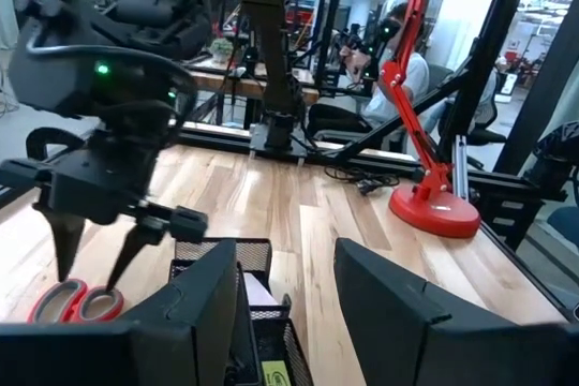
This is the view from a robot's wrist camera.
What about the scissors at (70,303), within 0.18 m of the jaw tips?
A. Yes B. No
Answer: B. No
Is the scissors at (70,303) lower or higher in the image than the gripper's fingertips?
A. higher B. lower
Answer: B. lower
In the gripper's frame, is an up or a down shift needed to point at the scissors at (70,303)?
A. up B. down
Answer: B. down
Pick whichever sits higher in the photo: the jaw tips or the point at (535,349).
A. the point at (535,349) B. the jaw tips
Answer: B. the jaw tips
